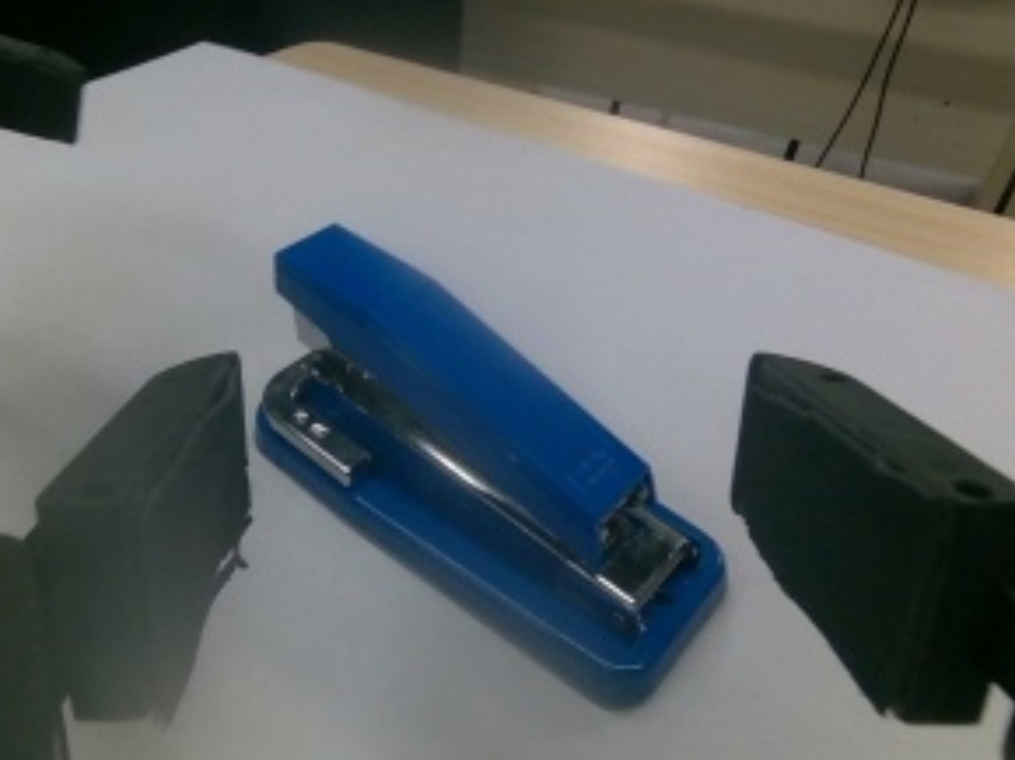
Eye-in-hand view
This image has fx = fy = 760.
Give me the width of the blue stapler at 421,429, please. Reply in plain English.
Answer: 5.8 cm or so.
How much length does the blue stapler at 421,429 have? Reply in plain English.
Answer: 11.9 cm end to end.
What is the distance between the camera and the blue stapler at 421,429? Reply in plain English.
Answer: The camera is 19.8 cm from the blue stapler at 421,429.
